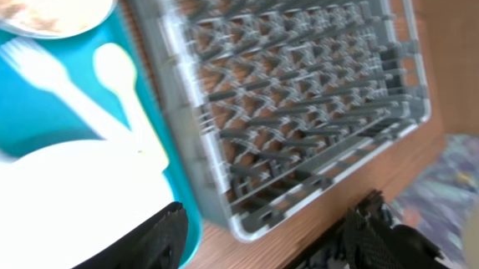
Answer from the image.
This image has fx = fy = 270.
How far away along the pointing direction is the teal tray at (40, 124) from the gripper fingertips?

17.5 centimetres.

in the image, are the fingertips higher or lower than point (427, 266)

Higher.

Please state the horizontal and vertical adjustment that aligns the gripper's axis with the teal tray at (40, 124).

23.2 centimetres to the left, 5.3 centimetres down.

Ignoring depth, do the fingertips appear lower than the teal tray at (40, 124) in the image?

Yes.

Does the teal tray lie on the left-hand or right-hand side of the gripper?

Left.

